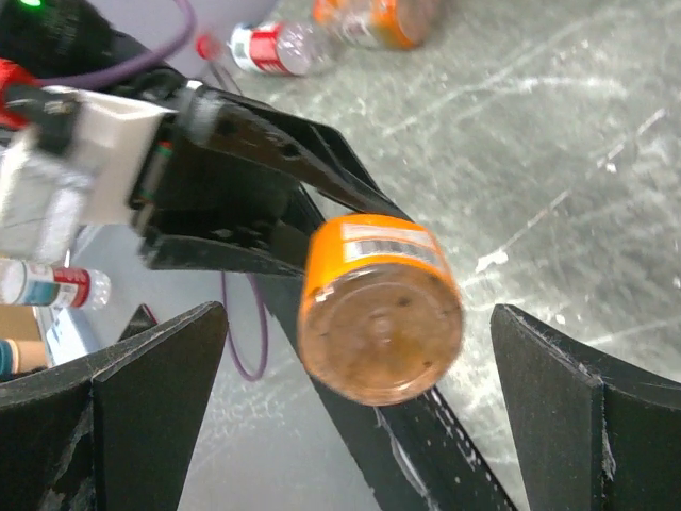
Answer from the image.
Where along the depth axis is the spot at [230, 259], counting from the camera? 9.6 inches
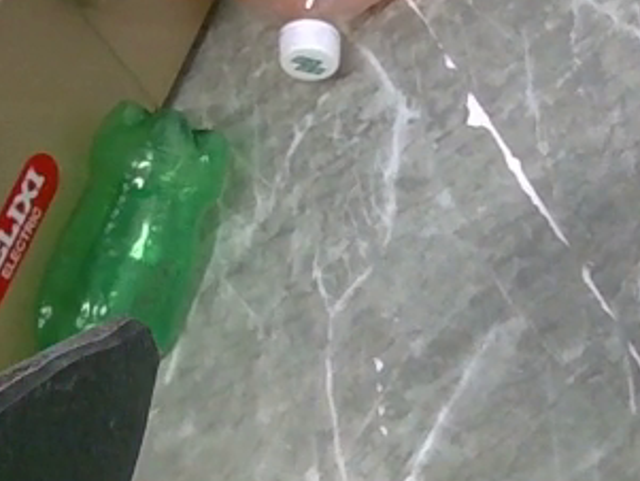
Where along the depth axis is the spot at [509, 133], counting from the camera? 17.5 inches
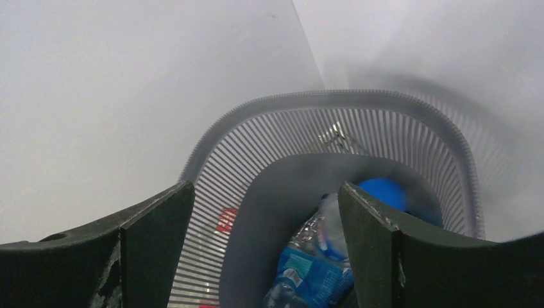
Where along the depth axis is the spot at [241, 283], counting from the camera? 13.4 inches
